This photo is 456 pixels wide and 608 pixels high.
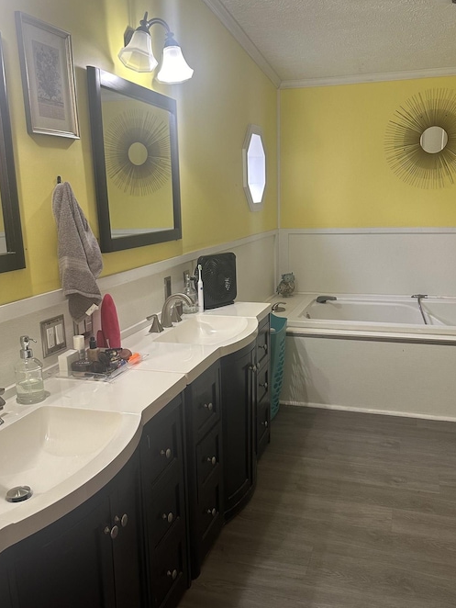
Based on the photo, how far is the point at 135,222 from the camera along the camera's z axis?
217cm

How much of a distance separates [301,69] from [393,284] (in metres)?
1.91

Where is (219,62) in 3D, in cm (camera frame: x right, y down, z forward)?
(-5, -138, 310)

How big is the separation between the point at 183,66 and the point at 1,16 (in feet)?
2.90

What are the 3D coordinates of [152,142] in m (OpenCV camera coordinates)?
(-0.32, -0.69, 2.30)

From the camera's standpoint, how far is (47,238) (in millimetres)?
1667

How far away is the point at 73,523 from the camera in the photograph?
1.06 metres

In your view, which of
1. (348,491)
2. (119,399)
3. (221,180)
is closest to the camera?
(119,399)

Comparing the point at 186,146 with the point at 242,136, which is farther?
the point at 242,136

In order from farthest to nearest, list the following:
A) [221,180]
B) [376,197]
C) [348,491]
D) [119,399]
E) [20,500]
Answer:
[376,197] > [221,180] > [348,491] > [119,399] > [20,500]

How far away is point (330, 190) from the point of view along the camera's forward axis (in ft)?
15.3

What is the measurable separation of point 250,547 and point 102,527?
45.4 inches

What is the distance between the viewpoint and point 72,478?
3.56 feet

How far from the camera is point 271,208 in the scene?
457 cm

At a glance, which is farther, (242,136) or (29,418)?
(242,136)

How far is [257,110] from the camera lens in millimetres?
4001

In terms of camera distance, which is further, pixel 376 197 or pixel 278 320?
pixel 376 197

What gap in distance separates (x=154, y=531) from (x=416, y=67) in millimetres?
3980

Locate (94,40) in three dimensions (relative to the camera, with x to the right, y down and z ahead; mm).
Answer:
(-461, -909, 1871)

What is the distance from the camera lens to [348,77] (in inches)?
174

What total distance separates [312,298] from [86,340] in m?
3.00

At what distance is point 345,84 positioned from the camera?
14.6 ft

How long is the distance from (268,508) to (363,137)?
3.26 m
